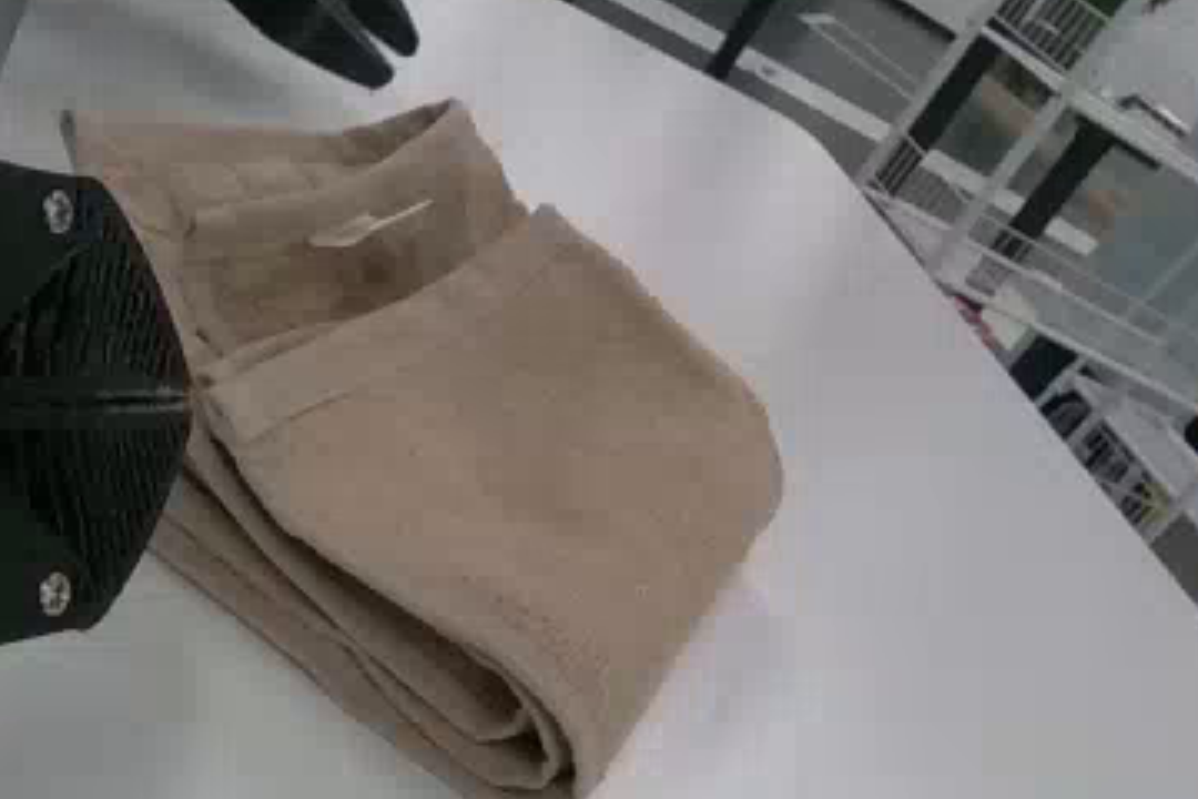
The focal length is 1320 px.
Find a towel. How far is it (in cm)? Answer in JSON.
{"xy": [480, 484], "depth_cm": 34.4}
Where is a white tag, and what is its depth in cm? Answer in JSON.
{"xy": [361, 228], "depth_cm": 38.2}
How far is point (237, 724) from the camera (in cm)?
28.3
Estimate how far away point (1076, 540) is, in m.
0.654
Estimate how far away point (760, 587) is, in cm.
45.0
